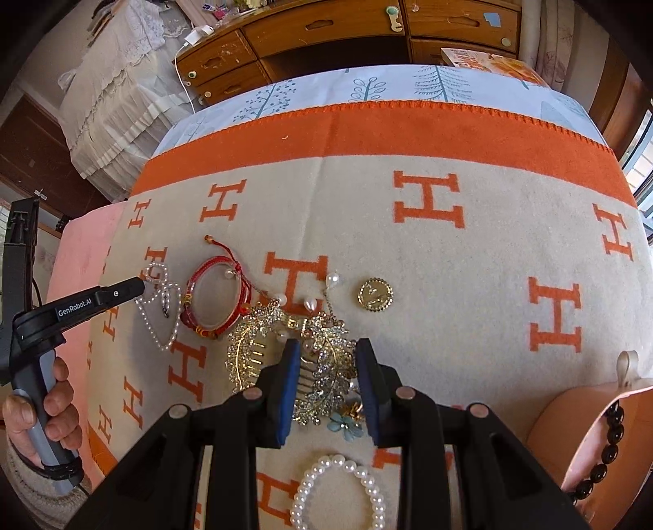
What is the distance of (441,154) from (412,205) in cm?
5.5

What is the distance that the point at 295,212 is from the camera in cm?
17.6

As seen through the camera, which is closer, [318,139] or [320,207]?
[320,207]

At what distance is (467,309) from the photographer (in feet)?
0.41

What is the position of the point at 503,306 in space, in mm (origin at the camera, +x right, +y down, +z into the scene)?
(101, 15, 117)

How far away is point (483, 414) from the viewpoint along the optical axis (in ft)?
0.20

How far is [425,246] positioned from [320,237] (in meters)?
0.07

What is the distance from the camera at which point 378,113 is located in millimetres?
185

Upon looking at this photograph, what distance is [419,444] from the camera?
0.05 meters

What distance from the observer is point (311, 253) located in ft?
0.53

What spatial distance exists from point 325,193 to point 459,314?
0.398ft

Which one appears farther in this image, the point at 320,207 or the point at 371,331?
the point at 320,207

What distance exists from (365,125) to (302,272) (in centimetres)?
14.1

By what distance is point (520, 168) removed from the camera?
5.23 inches

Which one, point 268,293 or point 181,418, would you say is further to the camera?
point 268,293

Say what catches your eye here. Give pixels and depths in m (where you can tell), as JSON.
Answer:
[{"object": "round gold brooch", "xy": [375, 294], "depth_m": 0.141}, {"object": "gold leaf hair comb", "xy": [326, 367], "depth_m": 0.125}, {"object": "white pearl bracelet", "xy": [338, 497]}]

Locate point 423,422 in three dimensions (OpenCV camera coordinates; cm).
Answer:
(2.9, 4.2, 6.2)

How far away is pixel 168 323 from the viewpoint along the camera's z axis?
18.7 cm
